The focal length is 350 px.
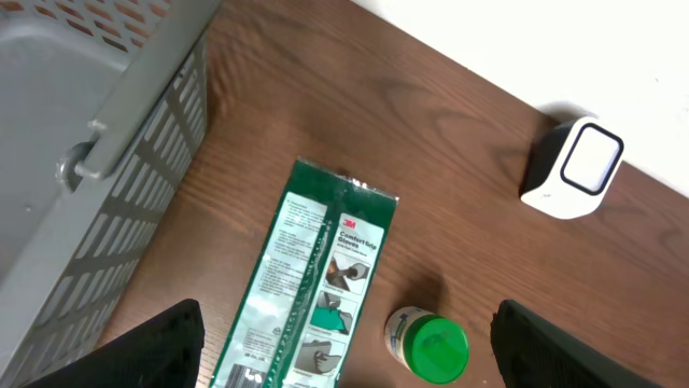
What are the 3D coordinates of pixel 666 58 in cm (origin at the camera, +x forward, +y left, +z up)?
(39.1, -36.1, 15.3)

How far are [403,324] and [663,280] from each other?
1.568ft

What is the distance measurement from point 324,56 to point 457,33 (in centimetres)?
18.4

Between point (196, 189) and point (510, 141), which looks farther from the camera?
point (510, 141)

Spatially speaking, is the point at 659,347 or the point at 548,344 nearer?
the point at 548,344

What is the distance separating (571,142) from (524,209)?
0.111 metres

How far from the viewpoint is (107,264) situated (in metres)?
0.238

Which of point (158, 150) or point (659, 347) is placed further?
point (659, 347)

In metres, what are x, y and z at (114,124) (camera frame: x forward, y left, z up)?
(0.138, 0.092, 0.028)

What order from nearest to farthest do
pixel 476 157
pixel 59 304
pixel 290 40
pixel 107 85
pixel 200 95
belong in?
1. pixel 59 304
2. pixel 200 95
3. pixel 107 85
4. pixel 290 40
5. pixel 476 157

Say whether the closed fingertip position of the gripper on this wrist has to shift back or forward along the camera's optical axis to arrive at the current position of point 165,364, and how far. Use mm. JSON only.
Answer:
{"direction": "back", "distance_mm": 18}

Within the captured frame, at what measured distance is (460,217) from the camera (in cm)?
48.3

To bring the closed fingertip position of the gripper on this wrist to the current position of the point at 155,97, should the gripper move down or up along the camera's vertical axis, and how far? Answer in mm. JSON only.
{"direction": "up", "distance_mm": 74}

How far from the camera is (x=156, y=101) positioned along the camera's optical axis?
0.482 feet

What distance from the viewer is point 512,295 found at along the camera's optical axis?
48.4cm

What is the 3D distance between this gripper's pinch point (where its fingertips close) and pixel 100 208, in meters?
0.134

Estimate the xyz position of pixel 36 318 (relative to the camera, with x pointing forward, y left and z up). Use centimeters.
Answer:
(15.6, 14.1, -5.6)

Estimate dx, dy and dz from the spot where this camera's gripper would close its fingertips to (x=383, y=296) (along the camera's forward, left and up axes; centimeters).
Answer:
(34.3, -4.7, -9.4)

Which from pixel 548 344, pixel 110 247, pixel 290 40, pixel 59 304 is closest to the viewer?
pixel 548 344

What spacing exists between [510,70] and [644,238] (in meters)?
0.357

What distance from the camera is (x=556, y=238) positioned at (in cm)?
51.7

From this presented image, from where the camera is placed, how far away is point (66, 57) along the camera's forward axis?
1.205ft

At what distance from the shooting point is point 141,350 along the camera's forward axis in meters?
0.068

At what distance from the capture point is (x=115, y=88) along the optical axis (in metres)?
0.140

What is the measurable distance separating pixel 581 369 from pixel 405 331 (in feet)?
1.107

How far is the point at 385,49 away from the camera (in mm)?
496

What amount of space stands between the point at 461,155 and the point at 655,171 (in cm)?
35.6
